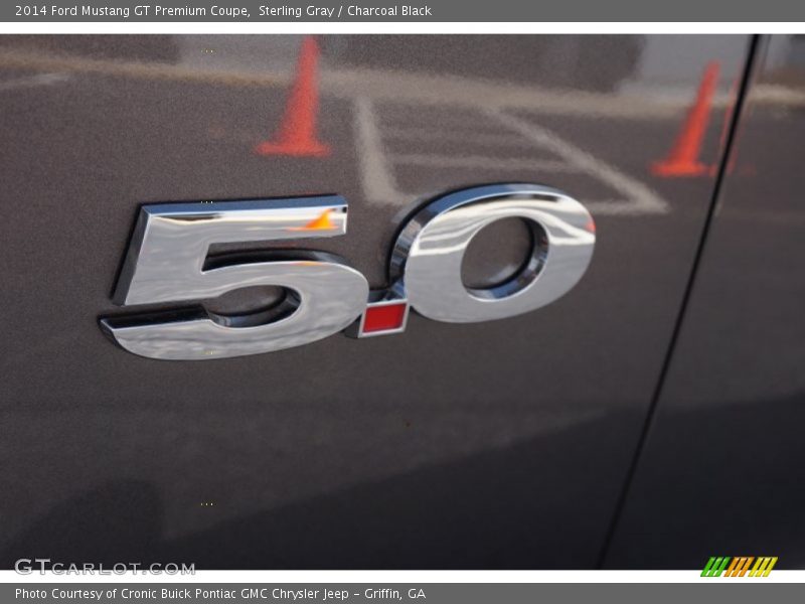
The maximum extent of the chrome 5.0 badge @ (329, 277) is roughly 13.0 centimeters.
